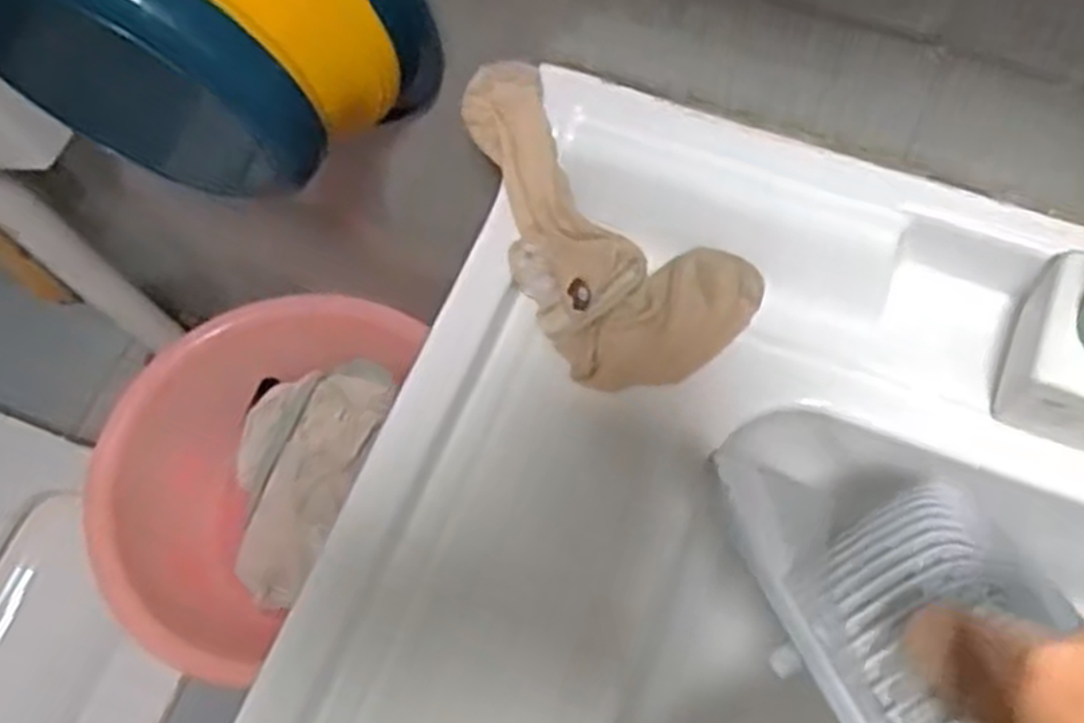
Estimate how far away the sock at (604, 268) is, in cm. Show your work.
Opposite edges: (462, 98), (731, 344)
True size ≈ 19.9 cm
Size in pixels = sqrt((731 - 462)^2 + (344 - 98)^2) = 365 px
Focal length ≈ 1040 px
Depth = focal length * true size / size in pixels = 1040 * 19.9 / 365 = 56.7 cm
